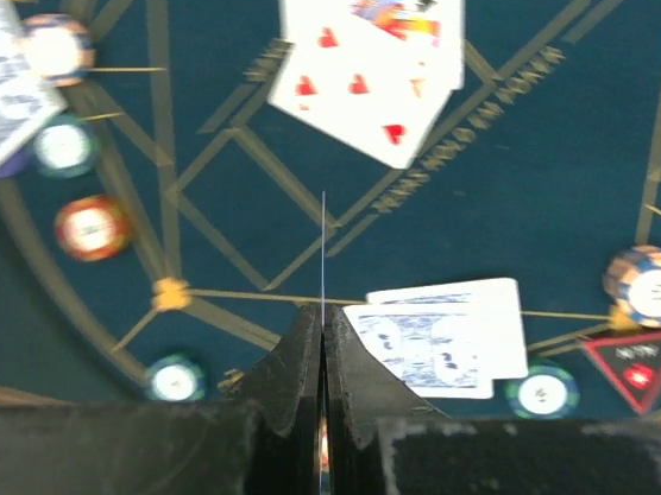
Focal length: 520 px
Q1. Estimate how far from the lens the spot at pixel column 407, row 67 is. Roughly is fine.
A1. 29 cm

Q2. What is the depth value of the spot at pixel column 310, row 90? Roughly is fine.
A2. 31 cm

Q3. Estimate how far from the lens the spot at pixel column 432, row 254 is. Roughly is fine.
A3. 32 cm

Q4. Find the depth of the spot at pixel column 568, row 139. Roughly is fine.
A4. 29 cm

Q5. Judge whether the spot at pixel column 533, row 261 lies more than 70 cm away from the camera. True or false?
A5. False

Q6. From the camera, how far is the spot at pixel column 339, row 18? Roughly is fine.
A6. 29 cm

